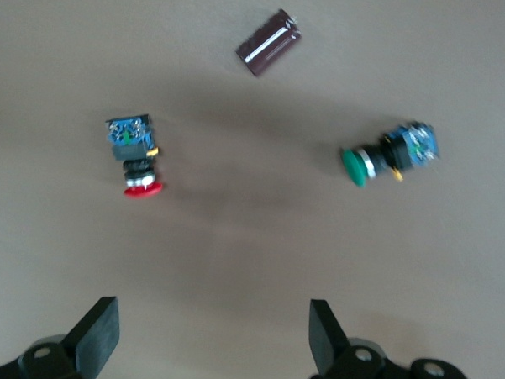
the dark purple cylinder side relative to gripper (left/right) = right
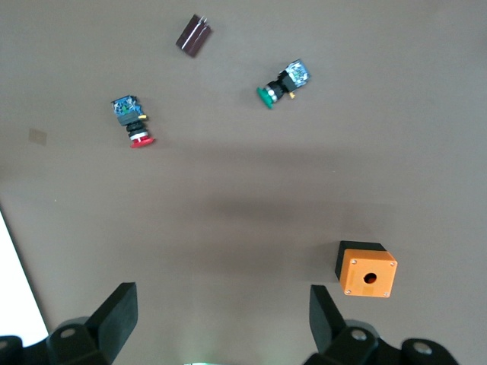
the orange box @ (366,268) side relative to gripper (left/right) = right
